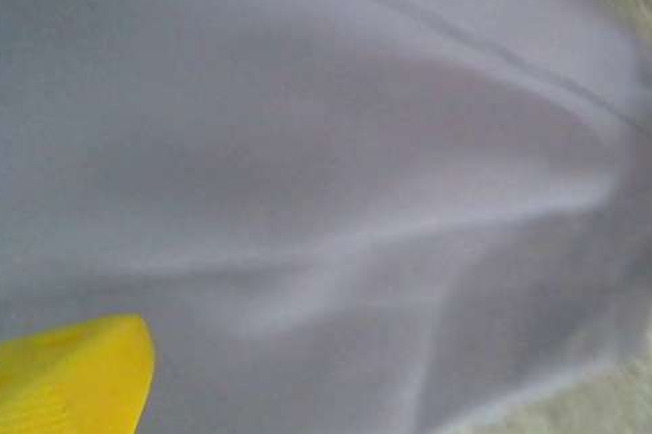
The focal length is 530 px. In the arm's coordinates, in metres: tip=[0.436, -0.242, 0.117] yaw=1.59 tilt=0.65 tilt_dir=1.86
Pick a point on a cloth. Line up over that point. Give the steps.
Cloth: pixel (293, 122)
Spot straight below the gripper: (232, 186)
Error right in the picture ≈ 0.022 m
Error up in the picture ≈ 0.019 m
Picture right, in the arm's axes = (cos(yaw), sin(yaw)) = (cos(1.59), sin(1.59)) = (-0.019, 1.000)
Picture up, in the arm's axes = (-sin(yaw), cos(yaw)) = (-1.000, -0.019)
Move = error right × picture right + error up × picture up = 0.022 × (-0.019, 1.000) + 0.019 × (-1.000, -0.019) = (-0.019, 0.022) m
New position = tip + move = (0.436, -0.242) + (-0.019, 0.022) = (0.417, -0.220) m
Length of the move = √((-0.019)² + 0.022²) = 0.029 m
Lined up before the move (within 0.02 m)? 0.029 ≥ 0.02, so no
